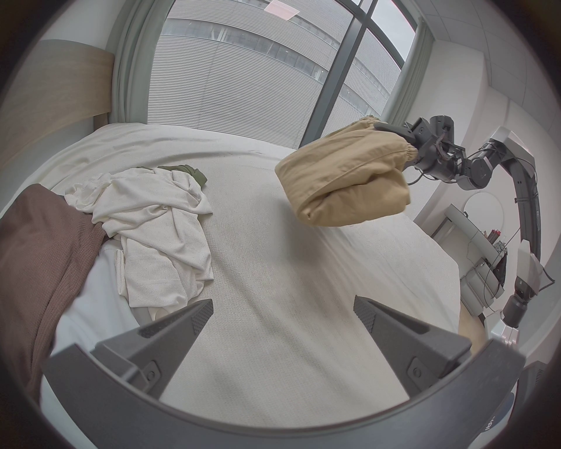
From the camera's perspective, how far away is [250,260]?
214mm

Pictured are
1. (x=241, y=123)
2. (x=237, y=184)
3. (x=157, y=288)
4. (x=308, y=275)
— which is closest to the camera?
(x=157, y=288)

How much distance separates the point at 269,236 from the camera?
266 millimetres

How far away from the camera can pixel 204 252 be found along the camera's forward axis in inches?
6.95

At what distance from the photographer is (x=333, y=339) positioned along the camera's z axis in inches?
6.14

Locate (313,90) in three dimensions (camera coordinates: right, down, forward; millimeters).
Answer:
(292, -1192, 1054)

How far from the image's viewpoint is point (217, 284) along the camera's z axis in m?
0.171

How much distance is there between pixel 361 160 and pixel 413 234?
718mm

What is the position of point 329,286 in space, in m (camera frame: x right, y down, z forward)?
(0.078, 0.098, 0.223)

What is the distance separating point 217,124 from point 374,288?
127.7cm

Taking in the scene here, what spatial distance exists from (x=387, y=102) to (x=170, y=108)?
2.049 metres

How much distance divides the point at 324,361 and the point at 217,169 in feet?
1.527

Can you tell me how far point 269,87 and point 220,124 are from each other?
18.94 inches

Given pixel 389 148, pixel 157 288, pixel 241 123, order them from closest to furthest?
pixel 157 288
pixel 389 148
pixel 241 123

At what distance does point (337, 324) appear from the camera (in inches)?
6.87

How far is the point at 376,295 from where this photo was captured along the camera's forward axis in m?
0.236

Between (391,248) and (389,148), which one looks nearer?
(389,148)

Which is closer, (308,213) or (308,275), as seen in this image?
(308,213)

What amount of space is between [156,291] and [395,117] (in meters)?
2.232

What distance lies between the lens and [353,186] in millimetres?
170

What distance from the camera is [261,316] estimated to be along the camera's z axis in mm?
157

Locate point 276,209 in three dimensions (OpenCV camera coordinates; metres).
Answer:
(-0.009, -0.035, 0.340)
